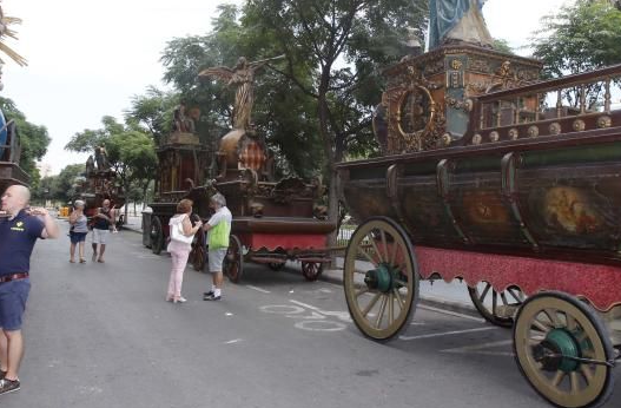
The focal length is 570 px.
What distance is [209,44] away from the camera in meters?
24.5

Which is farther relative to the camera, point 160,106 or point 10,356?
point 160,106

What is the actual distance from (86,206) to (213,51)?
1422 centimetres

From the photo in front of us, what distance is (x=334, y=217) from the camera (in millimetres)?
14328

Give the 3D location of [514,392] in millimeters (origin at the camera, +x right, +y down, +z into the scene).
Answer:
(1749, 1602, 4901)

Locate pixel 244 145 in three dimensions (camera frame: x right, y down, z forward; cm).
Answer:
(-154, -139, 1330)

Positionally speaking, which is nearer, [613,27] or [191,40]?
[613,27]

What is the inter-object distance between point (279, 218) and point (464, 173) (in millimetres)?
6766

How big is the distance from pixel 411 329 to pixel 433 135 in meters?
2.84

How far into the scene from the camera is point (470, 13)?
271 inches

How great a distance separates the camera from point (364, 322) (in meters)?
6.75

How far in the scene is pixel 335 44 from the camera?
57.5 feet

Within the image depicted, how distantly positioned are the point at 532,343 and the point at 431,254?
1.53 metres

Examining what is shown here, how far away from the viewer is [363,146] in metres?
20.3

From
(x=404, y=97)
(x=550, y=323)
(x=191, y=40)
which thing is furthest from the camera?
(x=191, y=40)

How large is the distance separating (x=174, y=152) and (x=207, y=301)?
10.2 metres

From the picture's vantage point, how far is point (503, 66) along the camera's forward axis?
20.3 feet

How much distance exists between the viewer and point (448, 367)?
5.65 metres

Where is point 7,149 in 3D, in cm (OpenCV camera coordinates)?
(-391, -72, 734)

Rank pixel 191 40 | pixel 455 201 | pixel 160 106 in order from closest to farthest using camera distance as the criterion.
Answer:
pixel 455 201 < pixel 191 40 < pixel 160 106

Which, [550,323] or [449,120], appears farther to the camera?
[449,120]

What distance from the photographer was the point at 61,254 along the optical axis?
59.5 ft

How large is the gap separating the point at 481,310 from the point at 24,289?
210 inches
